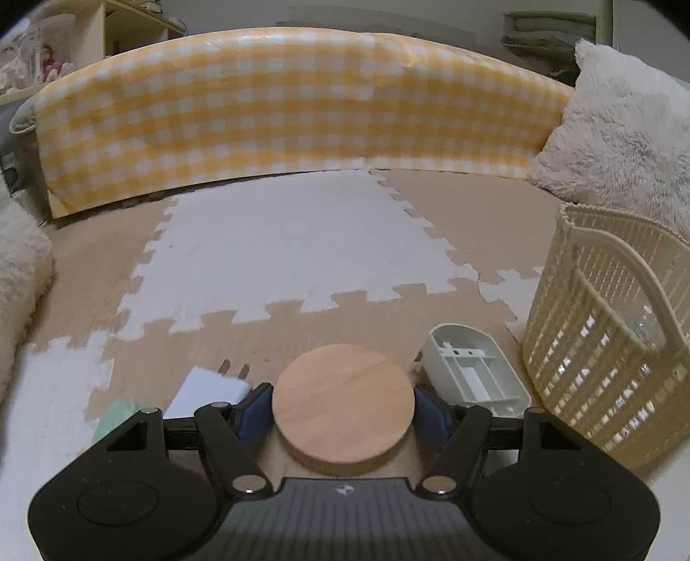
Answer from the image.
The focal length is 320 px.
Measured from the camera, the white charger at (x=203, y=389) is 14.0cm away.
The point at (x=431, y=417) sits 11.8cm from the camera.
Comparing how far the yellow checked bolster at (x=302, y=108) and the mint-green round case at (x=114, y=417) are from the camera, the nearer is the mint-green round case.
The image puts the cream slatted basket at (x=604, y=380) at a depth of 10.5cm.
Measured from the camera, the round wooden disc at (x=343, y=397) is 14.8cm away.
